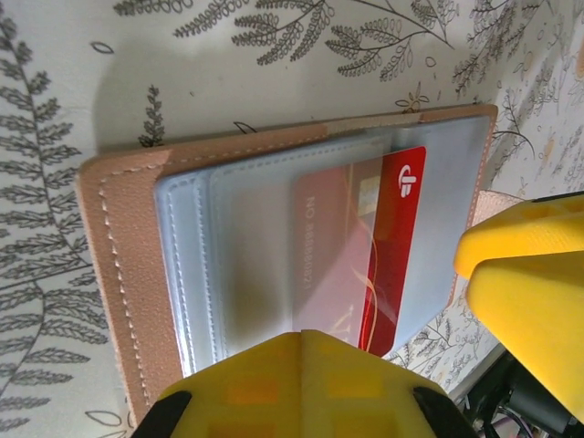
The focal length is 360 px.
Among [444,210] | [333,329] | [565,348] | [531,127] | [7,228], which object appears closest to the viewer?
[7,228]

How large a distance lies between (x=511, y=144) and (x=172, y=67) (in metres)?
0.19

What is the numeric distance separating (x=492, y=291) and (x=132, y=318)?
90 millimetres

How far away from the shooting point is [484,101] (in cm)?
15.5

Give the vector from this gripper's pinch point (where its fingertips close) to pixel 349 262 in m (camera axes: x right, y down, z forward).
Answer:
(0.014, -0.022, 0.013)

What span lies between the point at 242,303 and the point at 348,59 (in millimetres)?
70

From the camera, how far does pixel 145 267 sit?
7.3cm

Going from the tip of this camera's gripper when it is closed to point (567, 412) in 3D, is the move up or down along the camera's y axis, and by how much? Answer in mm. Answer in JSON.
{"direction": "down", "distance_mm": 150}

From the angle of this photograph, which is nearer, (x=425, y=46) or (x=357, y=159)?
(x=357, y=159)

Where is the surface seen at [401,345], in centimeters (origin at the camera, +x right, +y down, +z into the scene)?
(4.6, 5.5, 15.5)

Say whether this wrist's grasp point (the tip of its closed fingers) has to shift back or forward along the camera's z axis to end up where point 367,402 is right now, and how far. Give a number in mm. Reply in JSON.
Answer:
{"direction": "back", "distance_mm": 34}

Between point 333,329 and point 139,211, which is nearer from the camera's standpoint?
point 139,211

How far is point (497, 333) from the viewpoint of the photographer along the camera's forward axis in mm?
95

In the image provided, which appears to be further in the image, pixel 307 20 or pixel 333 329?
pixel 333 329

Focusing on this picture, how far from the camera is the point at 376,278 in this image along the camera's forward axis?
12.0 centimetres

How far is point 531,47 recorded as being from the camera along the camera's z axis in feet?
0.55

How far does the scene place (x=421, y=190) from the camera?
0.397ft

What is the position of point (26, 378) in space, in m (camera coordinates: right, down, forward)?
(-0.052, 0.031, 0.069)

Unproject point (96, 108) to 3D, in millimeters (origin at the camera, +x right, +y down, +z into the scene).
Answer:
(-35, -19, 61)

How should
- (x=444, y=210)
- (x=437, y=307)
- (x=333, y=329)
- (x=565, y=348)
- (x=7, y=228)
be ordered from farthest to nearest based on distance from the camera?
(x=437, y=307), (x=444, y=210), (x=333, y=329), (x=565, y=348), (x=7, y=228)

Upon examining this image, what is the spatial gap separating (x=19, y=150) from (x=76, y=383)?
0.165 ft

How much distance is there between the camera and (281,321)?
9.7 centimetres

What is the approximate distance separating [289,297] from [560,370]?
0.07 meters

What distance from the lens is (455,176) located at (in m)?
0.14

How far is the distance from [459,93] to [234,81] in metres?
0.10

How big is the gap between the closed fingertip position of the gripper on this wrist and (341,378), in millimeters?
24

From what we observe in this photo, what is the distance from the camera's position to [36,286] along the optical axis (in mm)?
65
